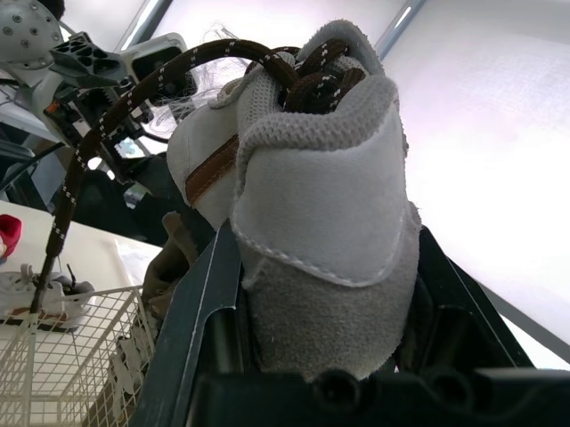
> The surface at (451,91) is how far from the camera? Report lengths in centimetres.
96.1
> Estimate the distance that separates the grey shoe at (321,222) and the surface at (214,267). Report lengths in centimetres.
2.5
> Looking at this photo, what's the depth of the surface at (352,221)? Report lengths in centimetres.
6.0
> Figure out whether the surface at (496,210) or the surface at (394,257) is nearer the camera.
surface at (394,257)
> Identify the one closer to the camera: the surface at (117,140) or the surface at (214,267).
surface at (214,267)
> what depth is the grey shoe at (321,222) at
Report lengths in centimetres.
5.9
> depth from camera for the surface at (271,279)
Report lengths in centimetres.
6.3
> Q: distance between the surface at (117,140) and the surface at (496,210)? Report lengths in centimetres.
83.3
